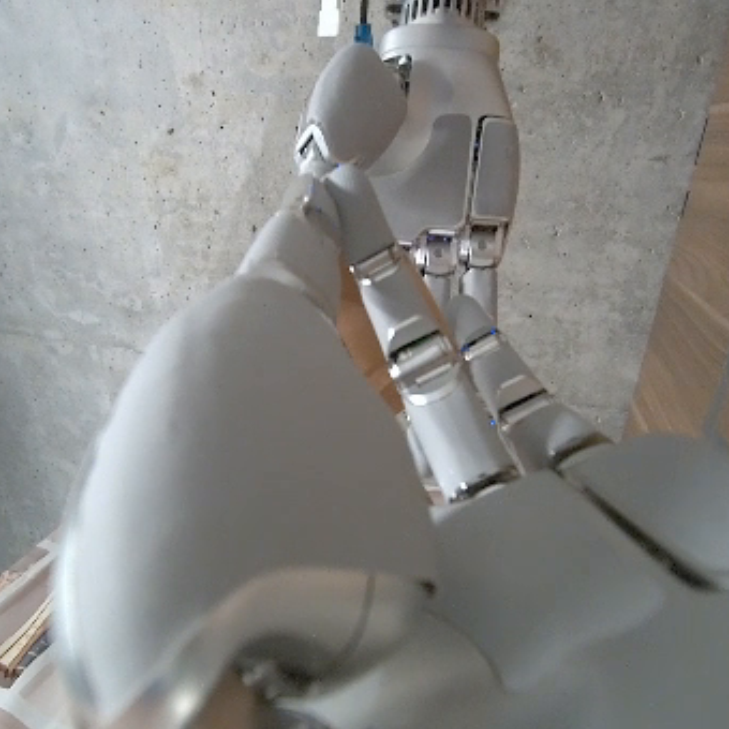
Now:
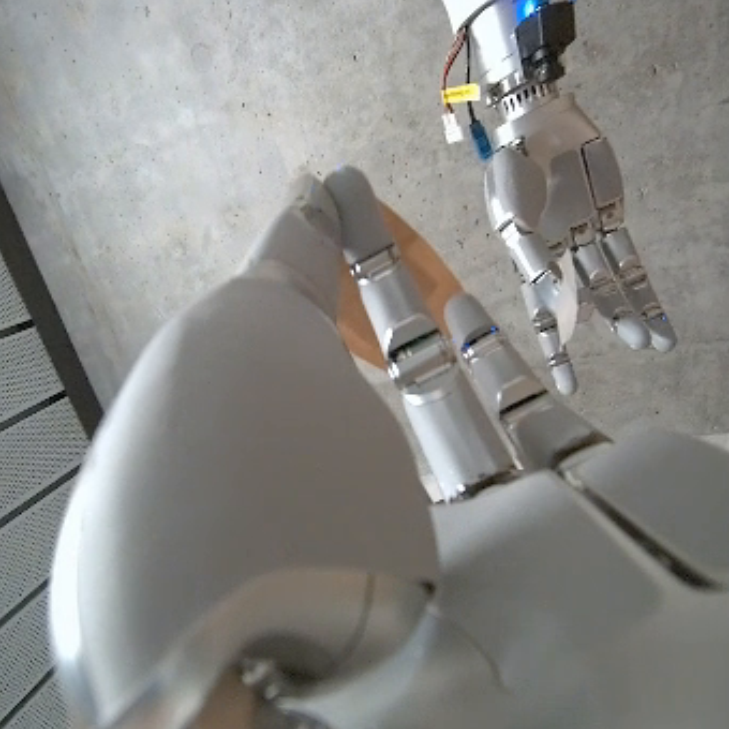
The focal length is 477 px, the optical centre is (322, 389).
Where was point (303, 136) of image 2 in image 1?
[200, 36]
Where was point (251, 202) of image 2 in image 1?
[124, 102]
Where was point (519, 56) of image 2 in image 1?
out of view
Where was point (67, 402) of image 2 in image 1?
out of view
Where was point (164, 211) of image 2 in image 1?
[6, 76]
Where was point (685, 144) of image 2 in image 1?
[608, 193]
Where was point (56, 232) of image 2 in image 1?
out of view
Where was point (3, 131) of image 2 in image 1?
out of view
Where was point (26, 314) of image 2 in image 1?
out of view
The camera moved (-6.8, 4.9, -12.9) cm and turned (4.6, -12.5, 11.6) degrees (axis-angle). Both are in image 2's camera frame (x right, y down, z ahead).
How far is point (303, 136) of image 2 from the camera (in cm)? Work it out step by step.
In image 1: (200, 36)
Lens distortion: small, but non-square pixels can throw off triangulation
Estimated depth ≈ 89.1 cm
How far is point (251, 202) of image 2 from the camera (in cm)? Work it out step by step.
In image 1: (124, 102)
Lens distortion: small, but non-square pixels can throw off triangulation
Estimated depth ≈ 98.5 cm
